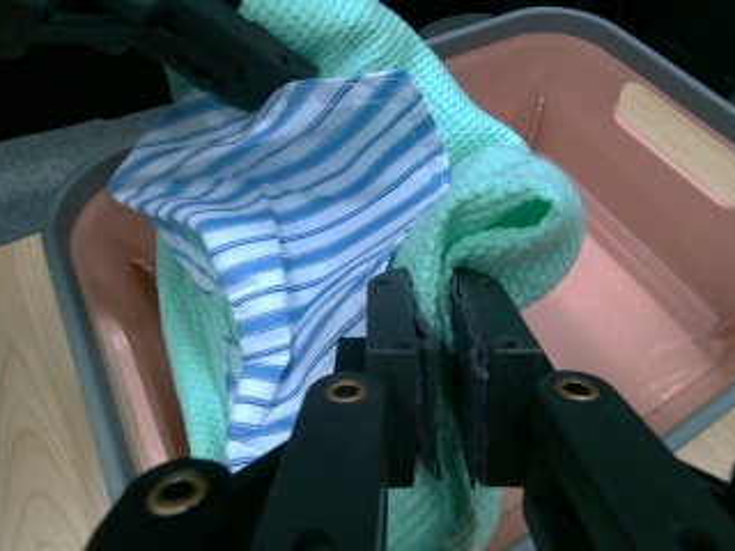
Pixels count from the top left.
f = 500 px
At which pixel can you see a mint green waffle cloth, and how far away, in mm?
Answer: (499, 196), 99 mm
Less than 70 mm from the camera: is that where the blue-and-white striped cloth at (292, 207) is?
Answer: no
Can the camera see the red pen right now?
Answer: no
